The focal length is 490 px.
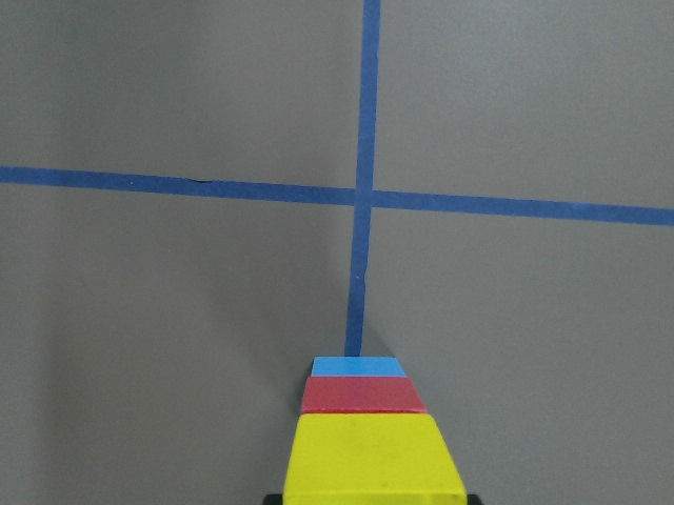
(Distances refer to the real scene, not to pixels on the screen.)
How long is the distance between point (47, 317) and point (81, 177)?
86 millimetres

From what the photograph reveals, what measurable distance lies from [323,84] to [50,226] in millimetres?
183

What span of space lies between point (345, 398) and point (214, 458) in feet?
0.421

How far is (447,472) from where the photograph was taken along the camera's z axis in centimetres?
16.0

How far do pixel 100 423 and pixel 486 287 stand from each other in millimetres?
244

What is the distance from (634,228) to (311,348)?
0.205m

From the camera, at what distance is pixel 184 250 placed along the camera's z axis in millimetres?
290

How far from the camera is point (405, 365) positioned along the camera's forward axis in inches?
11.49

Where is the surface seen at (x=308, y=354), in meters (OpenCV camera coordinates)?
(-0.017, 0.059, 0.291)

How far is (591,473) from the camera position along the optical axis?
0.962 ft

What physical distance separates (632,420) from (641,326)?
5.7 centimetres

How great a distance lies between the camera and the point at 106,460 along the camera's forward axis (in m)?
0.292

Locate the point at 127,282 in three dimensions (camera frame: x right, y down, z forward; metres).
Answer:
(-0.124, 0.017, 0.290)

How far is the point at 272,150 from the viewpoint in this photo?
28.9cm

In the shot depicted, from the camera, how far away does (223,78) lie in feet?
0.944

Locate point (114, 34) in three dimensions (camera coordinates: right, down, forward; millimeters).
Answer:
(-131, -130, 287)

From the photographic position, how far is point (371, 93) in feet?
0.946

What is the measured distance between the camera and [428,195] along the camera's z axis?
29.0 cm
